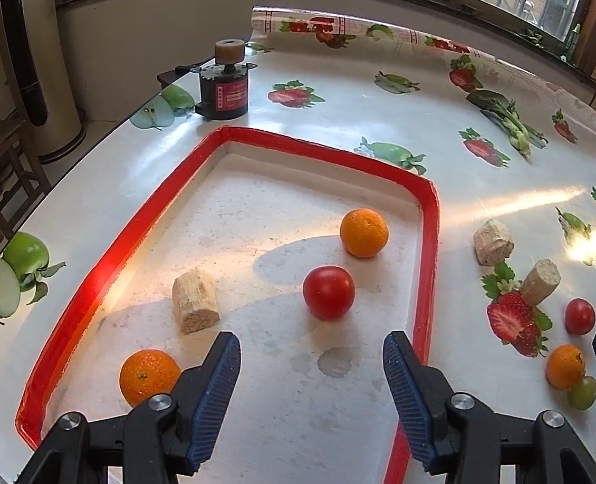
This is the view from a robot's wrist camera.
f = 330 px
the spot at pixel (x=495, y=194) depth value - 313 mm
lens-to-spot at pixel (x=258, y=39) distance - 533 mm
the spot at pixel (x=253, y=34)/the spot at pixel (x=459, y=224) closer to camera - the spot at pixel (x=459, y=224)
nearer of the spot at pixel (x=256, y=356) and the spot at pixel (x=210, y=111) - the spot at pixel (x=256, y=356)
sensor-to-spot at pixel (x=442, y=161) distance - 339 mm
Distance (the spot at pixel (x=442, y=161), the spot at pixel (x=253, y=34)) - 445 mm
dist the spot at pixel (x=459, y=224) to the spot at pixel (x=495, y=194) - 88 mm
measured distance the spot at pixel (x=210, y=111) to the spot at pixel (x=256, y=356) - 284 mm
